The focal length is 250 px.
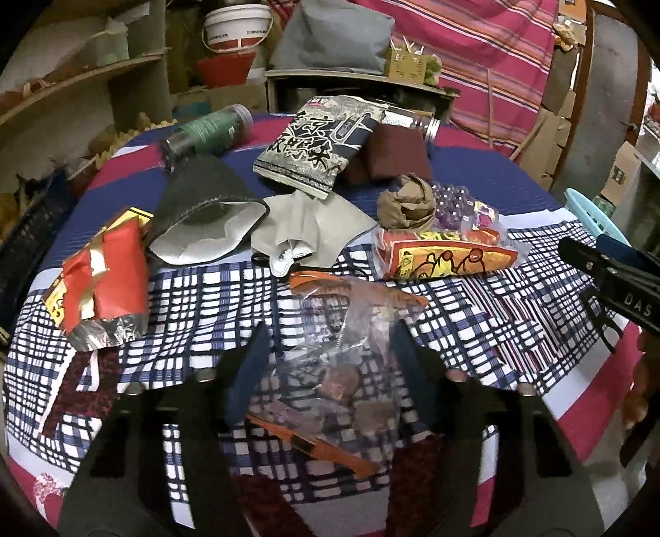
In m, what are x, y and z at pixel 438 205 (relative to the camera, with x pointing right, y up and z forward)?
(0.097, 0.052, 0.209)

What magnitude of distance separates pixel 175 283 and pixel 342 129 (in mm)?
173

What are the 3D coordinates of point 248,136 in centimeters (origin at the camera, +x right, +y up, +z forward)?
(-11.3, 17.6, 31.2)

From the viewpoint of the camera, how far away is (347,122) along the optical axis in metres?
0.194

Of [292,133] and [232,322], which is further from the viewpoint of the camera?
[292,133]

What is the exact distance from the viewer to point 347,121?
0.194 m

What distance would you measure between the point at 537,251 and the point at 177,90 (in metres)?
1.108

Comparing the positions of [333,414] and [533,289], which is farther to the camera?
[533,289]

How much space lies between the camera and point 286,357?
122 millimetres

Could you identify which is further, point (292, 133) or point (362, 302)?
point (292, 133)

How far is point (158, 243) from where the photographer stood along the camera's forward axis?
0.472ft

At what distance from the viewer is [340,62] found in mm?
779

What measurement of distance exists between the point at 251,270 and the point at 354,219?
3.35 inches

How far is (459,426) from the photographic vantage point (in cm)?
5.0

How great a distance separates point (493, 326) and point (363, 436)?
0.352 ft

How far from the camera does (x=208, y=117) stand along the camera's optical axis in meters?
0.249

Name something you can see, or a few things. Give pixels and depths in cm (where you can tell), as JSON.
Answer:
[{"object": "crumpled brown paper ball", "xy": [406, 203], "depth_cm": 17.5}, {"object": "checked cloth", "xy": [198, 301], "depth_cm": 14.3}, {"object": "red foil packet", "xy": [103, 276]}, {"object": "clear plastic bag", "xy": [342, 364]}, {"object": "printed pouch", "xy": [317, 144], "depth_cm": 19.1}, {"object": "orange snack wrapper", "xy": [446, 256], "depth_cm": 15.5}]

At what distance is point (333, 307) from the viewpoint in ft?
0.471
